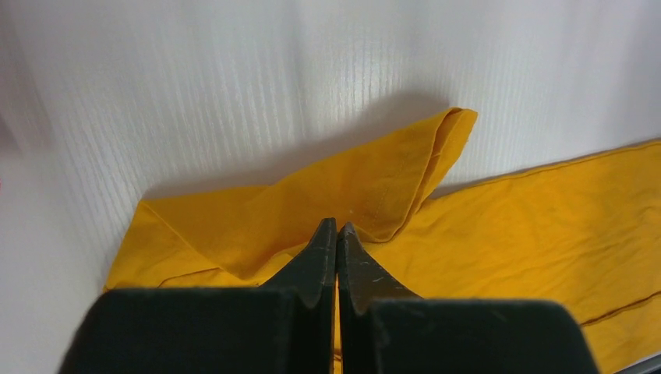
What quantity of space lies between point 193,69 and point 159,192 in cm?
6.7

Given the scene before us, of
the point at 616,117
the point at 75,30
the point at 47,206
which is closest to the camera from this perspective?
the point at 75,30

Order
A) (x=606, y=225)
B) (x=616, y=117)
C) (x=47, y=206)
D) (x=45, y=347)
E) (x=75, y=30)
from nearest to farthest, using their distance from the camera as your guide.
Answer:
(x=75, y=30)
(x=47, y=206)
(x=45, y=347)
(x=616, y=117)
(x=606, y=225)

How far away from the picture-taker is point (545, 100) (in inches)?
9.23

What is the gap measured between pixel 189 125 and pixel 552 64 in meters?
0.232

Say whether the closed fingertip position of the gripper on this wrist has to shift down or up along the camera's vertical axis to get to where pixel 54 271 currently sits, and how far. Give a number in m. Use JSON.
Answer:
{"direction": "down", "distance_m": 0.026}

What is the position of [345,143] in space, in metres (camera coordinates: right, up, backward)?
(0.006, 0.026, -0.200)

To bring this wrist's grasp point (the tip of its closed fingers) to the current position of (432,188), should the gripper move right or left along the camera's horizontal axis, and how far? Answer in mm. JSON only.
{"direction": "right", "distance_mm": 61}

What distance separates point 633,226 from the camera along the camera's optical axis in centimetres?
32.9

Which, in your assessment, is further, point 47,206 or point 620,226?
point 620,226

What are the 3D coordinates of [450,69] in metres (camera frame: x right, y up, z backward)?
(0.069, 0.071, -0.203)

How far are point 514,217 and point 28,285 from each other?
1.057 ft

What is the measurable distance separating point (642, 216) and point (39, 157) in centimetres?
47.6

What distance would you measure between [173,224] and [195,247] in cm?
1.7

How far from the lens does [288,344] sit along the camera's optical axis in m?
0.034

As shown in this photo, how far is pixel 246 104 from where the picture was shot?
0.575ft

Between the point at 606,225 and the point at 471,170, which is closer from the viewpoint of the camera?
the point at 471,170

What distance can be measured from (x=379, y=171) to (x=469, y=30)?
9.8 centimetres

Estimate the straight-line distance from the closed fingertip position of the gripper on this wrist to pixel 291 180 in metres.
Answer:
0.058

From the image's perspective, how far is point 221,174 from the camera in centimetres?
18.5

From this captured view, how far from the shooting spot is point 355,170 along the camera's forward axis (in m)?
0.203

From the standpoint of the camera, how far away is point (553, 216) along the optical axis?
285mm

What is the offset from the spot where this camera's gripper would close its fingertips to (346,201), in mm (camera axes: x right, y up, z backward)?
(6, 11, -56)

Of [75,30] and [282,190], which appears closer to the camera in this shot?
[75,30]

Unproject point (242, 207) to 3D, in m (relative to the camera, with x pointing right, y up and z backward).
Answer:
(-0.053, -0.012, -0.191)

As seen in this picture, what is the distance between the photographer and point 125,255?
0.600 feet

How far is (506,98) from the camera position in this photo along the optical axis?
22.3cm
